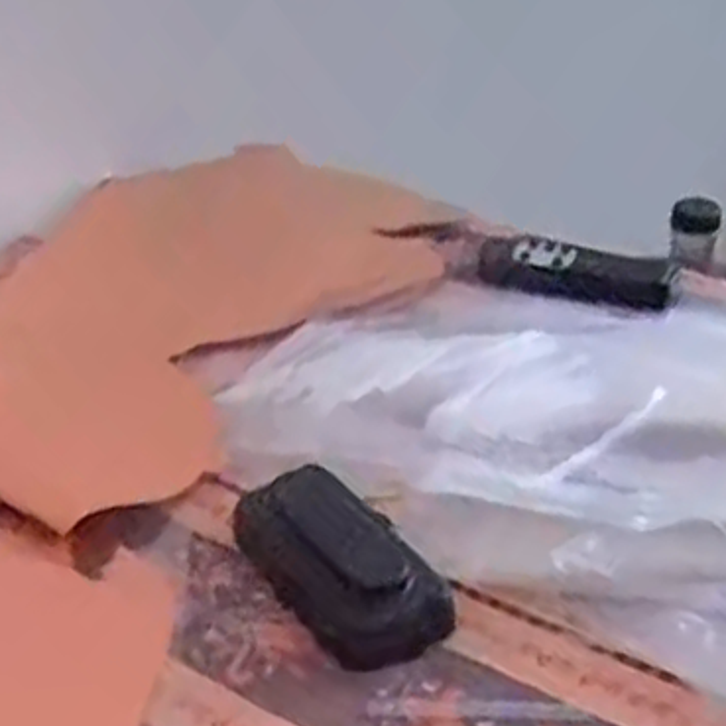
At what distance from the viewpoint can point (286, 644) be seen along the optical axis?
45.5 cm

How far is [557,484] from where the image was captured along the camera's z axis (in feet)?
1.686

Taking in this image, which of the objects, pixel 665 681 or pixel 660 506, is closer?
pixel 665 681

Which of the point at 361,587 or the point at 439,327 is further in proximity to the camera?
the point at 439,327

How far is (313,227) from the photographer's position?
71.7 cm

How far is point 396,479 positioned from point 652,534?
11.5 centimetres

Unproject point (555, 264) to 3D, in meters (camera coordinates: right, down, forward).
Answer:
(0.108, -0.055, 0.679)

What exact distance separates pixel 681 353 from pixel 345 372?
6.77 inches

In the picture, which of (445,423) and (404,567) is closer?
(404,567)

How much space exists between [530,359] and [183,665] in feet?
0.733

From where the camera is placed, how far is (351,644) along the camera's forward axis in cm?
45.1

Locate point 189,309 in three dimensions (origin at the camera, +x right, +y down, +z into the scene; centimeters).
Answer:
(-9.5, -2.9, 67.9)

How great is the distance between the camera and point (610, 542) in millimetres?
472

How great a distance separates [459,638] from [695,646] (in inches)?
3.47

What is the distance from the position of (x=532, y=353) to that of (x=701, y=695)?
0.205 metres

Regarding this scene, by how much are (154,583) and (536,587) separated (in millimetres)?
153

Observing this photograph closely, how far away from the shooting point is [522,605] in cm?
46.4

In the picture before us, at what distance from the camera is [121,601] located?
0.476 meters

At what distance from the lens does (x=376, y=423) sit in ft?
1.827

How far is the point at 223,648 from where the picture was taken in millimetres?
454

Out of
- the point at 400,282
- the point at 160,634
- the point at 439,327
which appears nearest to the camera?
the point at 160,634

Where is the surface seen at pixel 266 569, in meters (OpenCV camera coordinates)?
(-0.039, 0.084, 0.488)

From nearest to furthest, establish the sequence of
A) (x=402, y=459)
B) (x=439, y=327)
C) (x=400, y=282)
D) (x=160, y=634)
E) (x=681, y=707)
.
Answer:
(x=681, y=707) → (x=160, y=634) → (x=402, y=459) → (x=439, y=327) → (x=400, y=282)
